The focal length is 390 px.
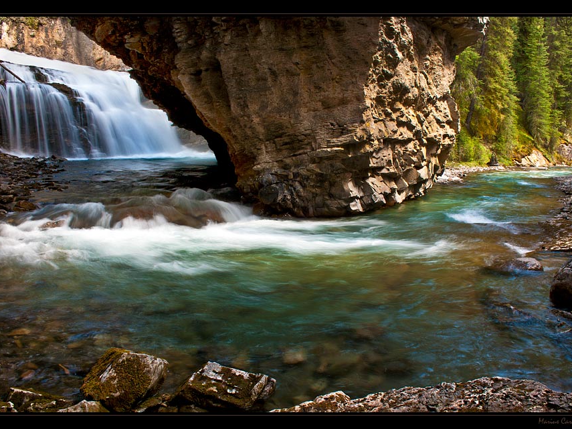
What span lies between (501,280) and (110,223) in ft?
27.4

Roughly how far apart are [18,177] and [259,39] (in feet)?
35.6

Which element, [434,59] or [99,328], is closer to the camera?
[99,328]

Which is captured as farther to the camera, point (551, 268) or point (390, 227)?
point (390, 227)

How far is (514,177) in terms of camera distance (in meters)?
21.2

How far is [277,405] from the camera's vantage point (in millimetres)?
3157

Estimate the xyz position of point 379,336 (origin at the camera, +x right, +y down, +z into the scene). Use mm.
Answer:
(1031, 1350, 4279)

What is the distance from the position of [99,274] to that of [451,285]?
18.2ft

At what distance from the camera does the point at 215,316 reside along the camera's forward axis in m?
4.89

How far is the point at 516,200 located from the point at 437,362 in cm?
1177

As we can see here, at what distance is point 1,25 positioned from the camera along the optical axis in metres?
35.2

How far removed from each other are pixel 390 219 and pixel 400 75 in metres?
4.13

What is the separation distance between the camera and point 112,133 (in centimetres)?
2718

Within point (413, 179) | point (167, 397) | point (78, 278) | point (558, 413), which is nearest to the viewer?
point (558, 413)

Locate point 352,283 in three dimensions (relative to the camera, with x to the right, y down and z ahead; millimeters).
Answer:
(1026, 1070, 6018)

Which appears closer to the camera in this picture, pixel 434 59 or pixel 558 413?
pixel 558 413

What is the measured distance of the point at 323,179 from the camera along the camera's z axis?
10.4 m

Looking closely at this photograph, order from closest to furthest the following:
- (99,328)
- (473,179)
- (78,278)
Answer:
(99,328) → (78,278) → (473,179)

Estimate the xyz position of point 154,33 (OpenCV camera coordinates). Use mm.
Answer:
(-3546, -4898, 10368)

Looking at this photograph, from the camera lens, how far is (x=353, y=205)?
10798mm

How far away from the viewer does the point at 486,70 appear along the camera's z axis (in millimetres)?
29170

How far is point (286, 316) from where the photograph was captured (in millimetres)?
4884

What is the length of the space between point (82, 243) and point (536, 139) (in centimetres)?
3588
